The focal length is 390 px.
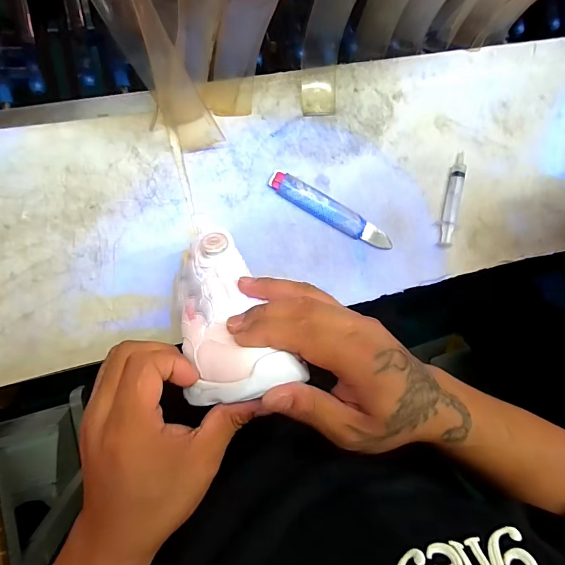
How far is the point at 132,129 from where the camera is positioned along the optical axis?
431mm

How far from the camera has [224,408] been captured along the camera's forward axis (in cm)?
26.6

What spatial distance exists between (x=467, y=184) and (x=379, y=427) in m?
0.372

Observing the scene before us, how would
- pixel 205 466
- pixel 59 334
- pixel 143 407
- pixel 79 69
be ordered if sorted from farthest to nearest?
pixel 79 69, pixel 59 334, pixel 205 466, pixel 143 407

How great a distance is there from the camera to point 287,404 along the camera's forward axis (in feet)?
0.820

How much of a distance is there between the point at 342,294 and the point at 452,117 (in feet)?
0.917

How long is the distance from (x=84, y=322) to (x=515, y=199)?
1.801 feet

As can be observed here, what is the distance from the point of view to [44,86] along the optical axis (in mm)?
466

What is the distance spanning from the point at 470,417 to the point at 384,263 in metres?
0.227

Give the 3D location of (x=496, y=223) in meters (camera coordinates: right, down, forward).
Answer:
(0.275, -0.078, 0.506)

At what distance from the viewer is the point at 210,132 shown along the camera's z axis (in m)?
0.446

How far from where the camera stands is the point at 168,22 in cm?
30.9

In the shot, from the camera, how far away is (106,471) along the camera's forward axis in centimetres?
22.8

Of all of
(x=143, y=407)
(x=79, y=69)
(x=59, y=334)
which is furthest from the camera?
(x=79, y=69)

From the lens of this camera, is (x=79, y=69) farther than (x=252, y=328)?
Yes

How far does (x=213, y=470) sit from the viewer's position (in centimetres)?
26.6

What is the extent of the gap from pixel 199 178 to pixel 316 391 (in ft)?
0.954

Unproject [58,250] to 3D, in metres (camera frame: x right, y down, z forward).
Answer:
(-0.245, -0.036, 0.416)

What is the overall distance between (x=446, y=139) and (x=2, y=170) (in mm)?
531

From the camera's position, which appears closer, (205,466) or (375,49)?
(205,466)

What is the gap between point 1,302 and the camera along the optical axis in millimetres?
406

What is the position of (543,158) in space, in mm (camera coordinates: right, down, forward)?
(350, -168, 524)
